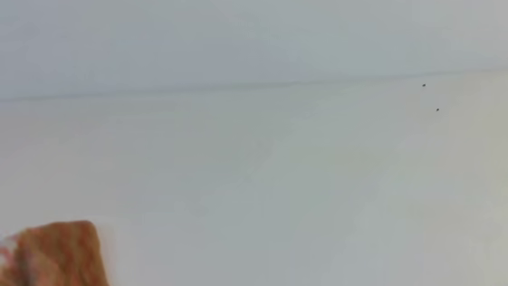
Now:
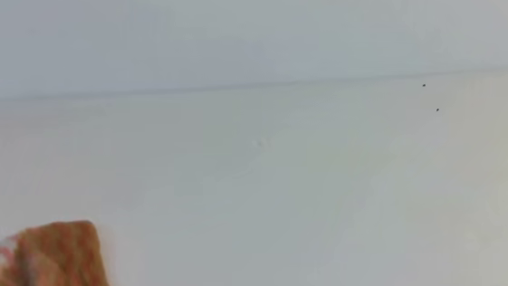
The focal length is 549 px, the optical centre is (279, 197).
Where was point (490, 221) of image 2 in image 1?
[490, 222]
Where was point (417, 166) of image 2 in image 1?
[417, 166]
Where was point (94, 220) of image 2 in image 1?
[93, 220]
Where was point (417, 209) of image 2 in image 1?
[418, 210]
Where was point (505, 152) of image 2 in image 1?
[505, 153]
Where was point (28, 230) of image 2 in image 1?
[28, 230]
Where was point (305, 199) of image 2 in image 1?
[305, 200]
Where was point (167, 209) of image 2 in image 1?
[167, 209]
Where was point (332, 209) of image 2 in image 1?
[332, 210]
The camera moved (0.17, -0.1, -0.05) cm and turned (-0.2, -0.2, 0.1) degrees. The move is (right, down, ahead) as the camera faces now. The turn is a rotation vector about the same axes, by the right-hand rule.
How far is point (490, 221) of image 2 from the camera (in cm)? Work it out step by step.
In image 1: (490, 222)
Lens distortion: small
Corrected for the turn = (490, 222) rotated by (0.2, 0.2, -0.1) degrees = (492, 220)
Disparity in x = 492 - 490 = 2 px, too small to triangulate
Estimated depth ≈ 42.1 cm
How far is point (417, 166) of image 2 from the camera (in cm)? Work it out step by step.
In image 1: (417, 166)
Lens distortion: small
Corrected for the turn = (417, 166) rotated by (0.2, 0.2, -0.1) degrees = (419, 164)
Disparity in x = 419 - 417 = 2 px, too small to triangulate
Estimated depth ≈ 47.9 cm
